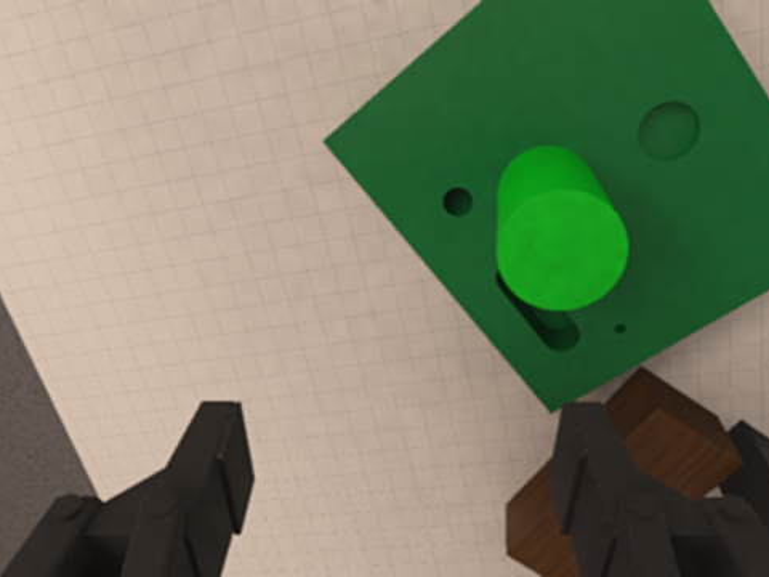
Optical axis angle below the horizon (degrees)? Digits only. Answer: 65
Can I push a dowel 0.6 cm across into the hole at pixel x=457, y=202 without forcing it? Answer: Yes.
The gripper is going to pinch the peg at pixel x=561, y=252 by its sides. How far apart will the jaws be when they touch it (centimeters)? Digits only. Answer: 3.3
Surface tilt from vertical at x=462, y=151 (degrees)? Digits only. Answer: 90
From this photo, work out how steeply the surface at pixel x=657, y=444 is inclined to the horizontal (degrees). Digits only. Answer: 0
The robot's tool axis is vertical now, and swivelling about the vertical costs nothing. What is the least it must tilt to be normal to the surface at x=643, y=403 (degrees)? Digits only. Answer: 90
